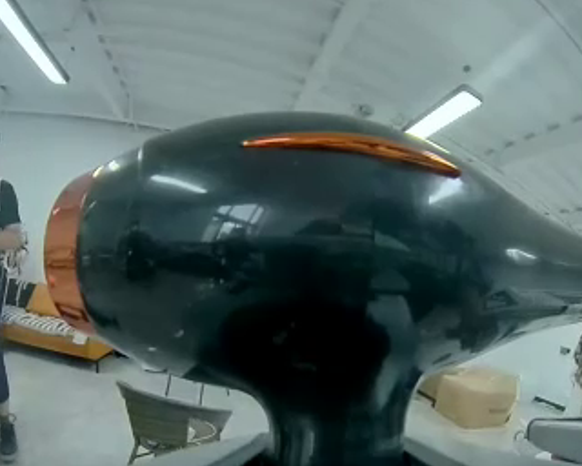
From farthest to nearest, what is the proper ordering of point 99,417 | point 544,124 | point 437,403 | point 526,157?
point 437,403
point 526,157
point 544,124
point 99,417

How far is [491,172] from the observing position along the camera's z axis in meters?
2.468

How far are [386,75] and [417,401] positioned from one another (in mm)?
3417

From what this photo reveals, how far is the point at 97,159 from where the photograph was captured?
282.8 centimetres

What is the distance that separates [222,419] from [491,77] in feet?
8.376

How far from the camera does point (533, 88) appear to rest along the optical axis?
1.457 meters

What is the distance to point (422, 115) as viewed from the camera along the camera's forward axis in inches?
74.09

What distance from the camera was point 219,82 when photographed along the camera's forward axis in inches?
96.68

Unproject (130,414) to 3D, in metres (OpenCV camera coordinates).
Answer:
(-0.666, 0.675, 0.862)

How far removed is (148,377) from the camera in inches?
86.59

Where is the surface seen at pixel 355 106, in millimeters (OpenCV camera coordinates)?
(449, -939, 1978)

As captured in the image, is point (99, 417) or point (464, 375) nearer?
point (99, 417)

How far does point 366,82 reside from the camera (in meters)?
2.073

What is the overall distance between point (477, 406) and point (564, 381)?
2.814 metres

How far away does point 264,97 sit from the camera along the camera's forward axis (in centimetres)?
255.1

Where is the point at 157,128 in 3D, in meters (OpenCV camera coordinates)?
(-1.507, -1.229, 3.054)

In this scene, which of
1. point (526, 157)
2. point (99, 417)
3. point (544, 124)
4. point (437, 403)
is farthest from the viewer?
point (437, 403)

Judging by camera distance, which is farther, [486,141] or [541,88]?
[486,141]

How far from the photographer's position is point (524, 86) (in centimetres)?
148.6

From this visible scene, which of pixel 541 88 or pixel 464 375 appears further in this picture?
pixel 464 375

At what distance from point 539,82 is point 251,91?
2.256 metres

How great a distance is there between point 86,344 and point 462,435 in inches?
144.64

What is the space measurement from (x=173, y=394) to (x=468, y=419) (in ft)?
9.552
